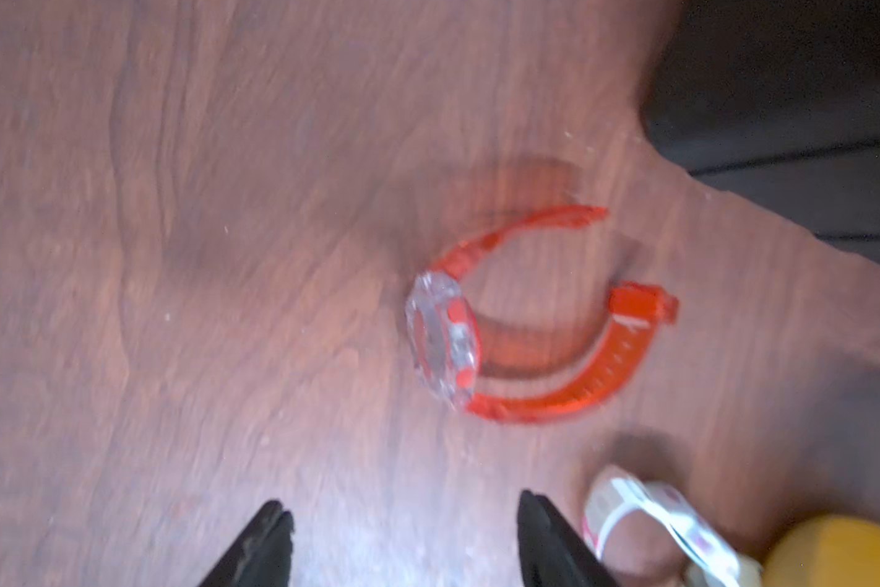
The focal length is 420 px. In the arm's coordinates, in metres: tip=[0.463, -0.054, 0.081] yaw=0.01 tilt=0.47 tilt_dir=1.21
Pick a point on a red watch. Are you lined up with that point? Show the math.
Red watch: pixel (466, 336)
Going straight down, the gripper lands at: (379, 401)
Error right in the image ≈ 0.022 m
Error up in the image ≈ 0.030 m
Image right, in the arm's axes = (cos(yaw), sin(yaw)) = (cos(0.01), sin(0.01)) = (1.000, 0.010)
Image up, in the arm's axes = (-sin(yaw), cos(yaw)) = (-0.010, 1.000)
Move = error right * image right + error up * image up = 0.022 * (1.000, 0.010) + 0.030 * (-0.010, 1.000) = (0.022, 0.030) m
New position = tip + move = (0.463, -0.054) + (0.022, 0.030) = (0.485, -0.024) m
Length of the move = sqrt(0.022^2 + 0.030^2) = 0.037 m
Lined up (within 0.02 m)? 0.037 >= 0.02, so no
